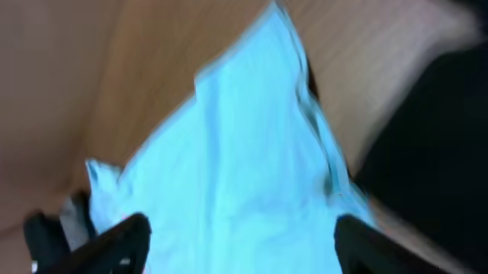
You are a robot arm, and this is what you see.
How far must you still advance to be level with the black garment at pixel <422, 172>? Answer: 5.3 cm
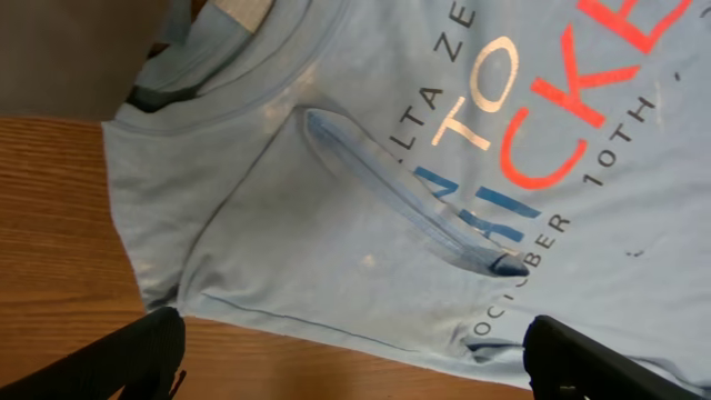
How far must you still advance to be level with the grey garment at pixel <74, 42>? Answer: 7.8 cm
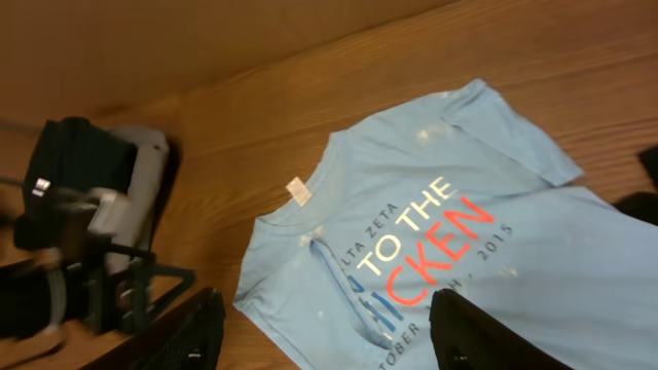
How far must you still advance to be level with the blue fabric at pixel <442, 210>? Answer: 34.6 cm
